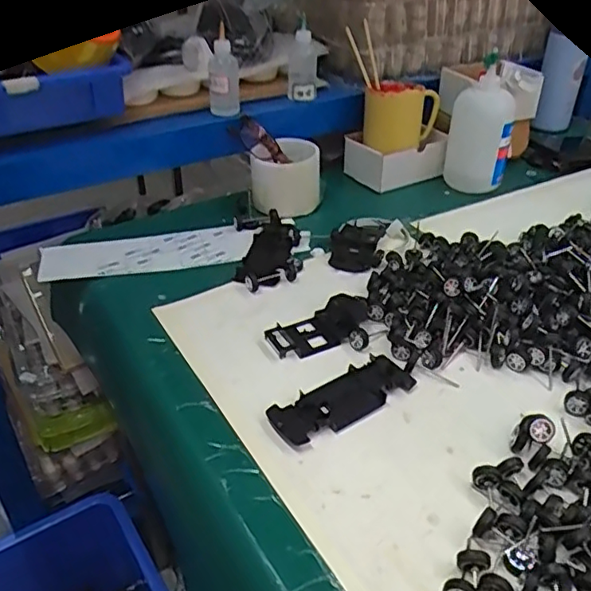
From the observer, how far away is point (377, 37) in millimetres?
830

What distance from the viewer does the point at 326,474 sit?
43.1 cm

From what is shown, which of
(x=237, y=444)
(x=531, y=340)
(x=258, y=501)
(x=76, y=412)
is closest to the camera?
(x=258, y=501)

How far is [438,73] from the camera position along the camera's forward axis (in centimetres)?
92.2

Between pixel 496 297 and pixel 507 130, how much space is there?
1.012 feet

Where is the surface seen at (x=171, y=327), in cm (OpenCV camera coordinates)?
(-11.7, 3.0, 56.3)

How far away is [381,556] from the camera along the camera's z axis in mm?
376

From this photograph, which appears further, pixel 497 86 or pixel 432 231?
pixel 497 86

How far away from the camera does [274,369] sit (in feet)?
1.694

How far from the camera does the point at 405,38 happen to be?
86.3cm

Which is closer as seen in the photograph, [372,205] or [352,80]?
[372,205]

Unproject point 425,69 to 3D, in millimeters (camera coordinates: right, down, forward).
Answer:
(198, -344, 908)

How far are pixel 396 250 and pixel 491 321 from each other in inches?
6.36

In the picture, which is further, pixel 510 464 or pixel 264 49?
pixel 264 49

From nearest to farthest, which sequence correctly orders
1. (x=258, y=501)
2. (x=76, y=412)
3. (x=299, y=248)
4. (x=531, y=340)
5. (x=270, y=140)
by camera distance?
(x=258, y=501) → (x=531, y=340) → (x=299, y=248) → (x=270, y=140) → (x=76, y=412)

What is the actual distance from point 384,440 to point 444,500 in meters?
0.066

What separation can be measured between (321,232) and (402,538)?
40.9 centimetres

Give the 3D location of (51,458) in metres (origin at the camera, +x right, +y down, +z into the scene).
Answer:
(-0.372, 0.248, 0.908)

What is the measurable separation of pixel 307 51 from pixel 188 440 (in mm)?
543

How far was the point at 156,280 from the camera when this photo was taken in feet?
2.045

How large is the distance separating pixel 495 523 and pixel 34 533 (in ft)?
2.458

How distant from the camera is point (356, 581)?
14.26 inches

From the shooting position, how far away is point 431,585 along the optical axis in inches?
14.23
